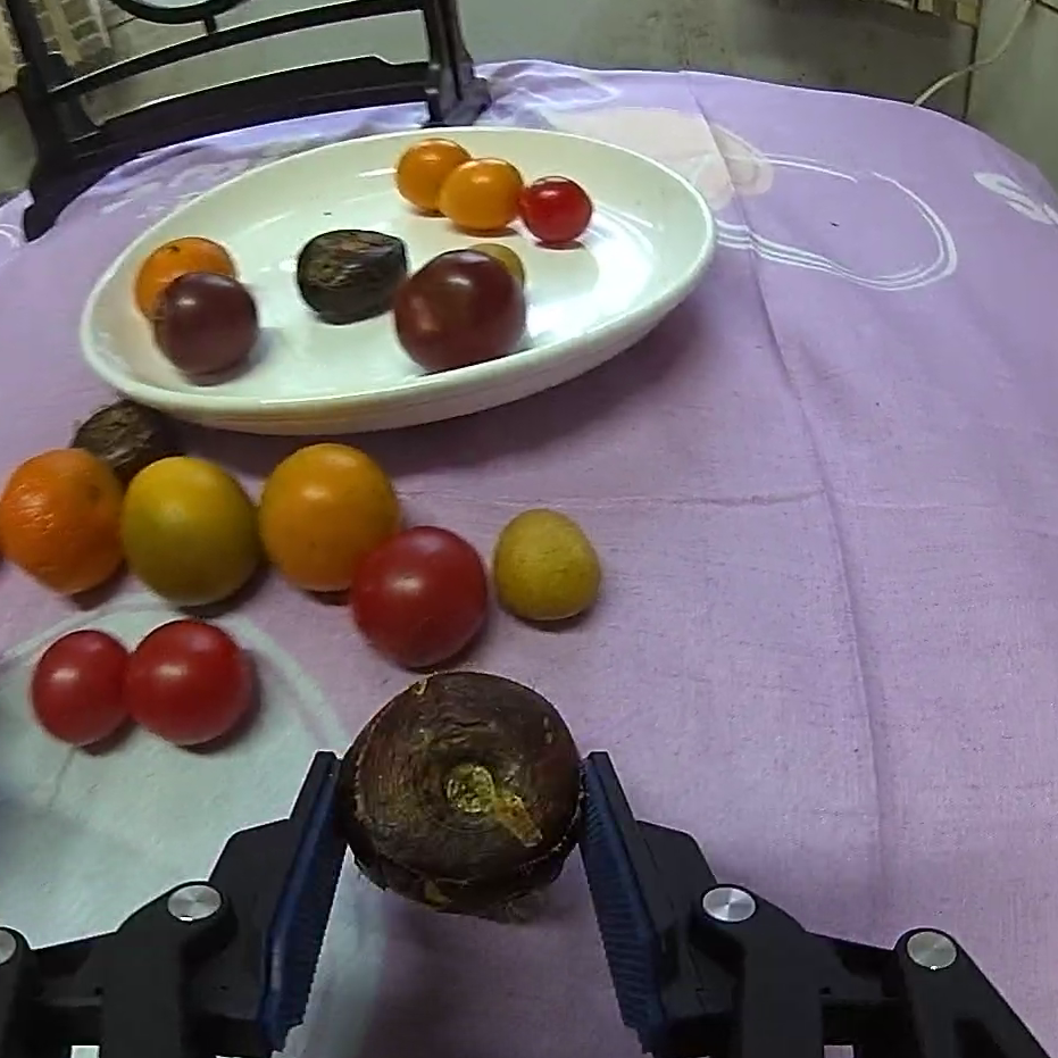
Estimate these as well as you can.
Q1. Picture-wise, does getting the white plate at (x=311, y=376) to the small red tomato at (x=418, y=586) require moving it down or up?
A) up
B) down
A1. B) down

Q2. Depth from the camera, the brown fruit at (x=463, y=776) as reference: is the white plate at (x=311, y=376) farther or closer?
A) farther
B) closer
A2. A) farther

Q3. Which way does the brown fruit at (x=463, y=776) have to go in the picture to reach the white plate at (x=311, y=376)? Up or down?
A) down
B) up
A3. B) up

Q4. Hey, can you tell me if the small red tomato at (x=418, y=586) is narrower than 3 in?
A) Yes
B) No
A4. A) Yes

